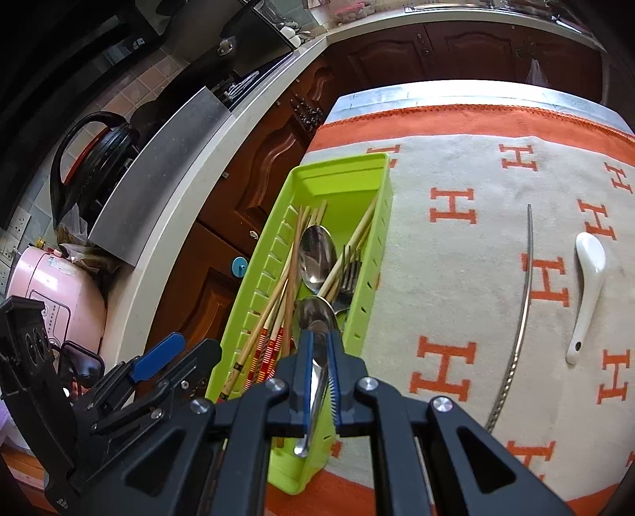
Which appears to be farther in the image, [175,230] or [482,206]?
[175,230]

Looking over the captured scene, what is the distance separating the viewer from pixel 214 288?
1.251 ft

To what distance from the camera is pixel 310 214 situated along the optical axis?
0.283m

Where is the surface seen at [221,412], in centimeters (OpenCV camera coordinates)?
(-3.3, 4.7, 6.8)

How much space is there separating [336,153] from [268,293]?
0.221 meters

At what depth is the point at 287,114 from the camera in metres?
0.480

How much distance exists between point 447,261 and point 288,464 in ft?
0.713

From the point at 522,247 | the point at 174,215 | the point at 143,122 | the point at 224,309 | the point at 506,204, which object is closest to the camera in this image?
the point at 522,247

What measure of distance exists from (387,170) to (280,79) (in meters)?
0.434

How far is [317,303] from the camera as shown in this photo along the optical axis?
0.188 m

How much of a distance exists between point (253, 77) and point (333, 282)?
739mm

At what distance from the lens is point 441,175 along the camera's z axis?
221 mm

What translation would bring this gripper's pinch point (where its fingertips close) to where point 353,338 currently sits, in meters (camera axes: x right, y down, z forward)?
(0.023, 0.010, 0.036)

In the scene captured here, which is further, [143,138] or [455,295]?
[143,138]

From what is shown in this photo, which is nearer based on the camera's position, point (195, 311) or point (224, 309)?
point (195, 311)

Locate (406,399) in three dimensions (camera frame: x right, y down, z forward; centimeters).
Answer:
(3.0, 4.4, 7.2)

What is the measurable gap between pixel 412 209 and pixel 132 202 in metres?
0.369

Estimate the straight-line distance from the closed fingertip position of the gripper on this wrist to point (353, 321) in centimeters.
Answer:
3.8

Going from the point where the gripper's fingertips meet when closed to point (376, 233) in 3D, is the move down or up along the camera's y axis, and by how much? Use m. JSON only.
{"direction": "up", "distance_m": 0.067}

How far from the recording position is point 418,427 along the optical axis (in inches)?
2.48

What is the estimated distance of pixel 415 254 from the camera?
202mm

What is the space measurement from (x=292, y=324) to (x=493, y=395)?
172 mm

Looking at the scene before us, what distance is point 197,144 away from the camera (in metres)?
0.346

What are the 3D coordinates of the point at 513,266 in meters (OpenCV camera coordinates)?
(0.160, -0.005, 0.152)

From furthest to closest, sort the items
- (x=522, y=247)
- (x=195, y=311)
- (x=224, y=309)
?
1. (x=224, y=309)
2. (x=195, y=311)
3. (x=522, y=247)

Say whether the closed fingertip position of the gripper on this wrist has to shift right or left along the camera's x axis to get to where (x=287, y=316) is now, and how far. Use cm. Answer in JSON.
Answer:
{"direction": "left", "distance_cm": 2.8}

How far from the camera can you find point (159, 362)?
0.514 ft
